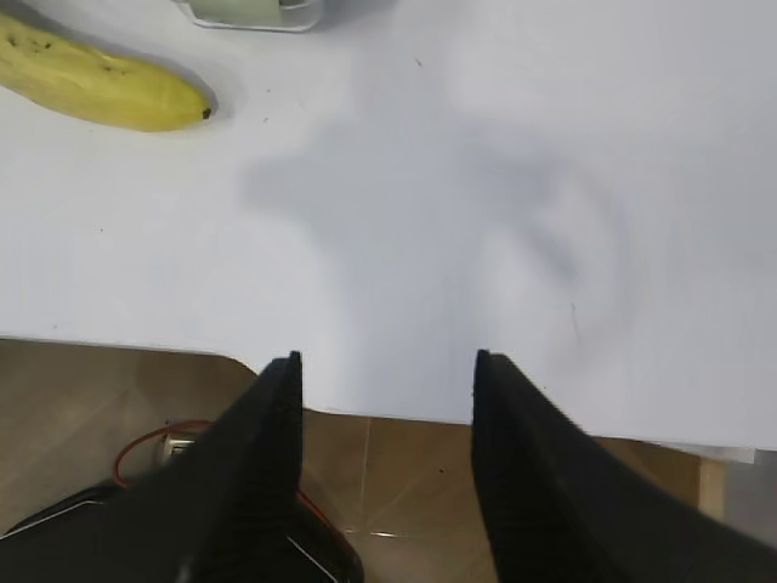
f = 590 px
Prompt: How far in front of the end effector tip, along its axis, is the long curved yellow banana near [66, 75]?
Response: Close to 21.9 centimetres.

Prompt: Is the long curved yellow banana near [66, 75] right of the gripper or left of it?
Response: Left, as far as I can tell.

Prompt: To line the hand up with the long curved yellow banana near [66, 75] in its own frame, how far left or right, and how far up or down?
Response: The gripper should go 15.6 centimetres to the left and 3.7 centimetres up.

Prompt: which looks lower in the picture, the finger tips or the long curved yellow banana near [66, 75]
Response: In the picture, the finger tips appear lower than the long curved yellow banana near [66, 75].

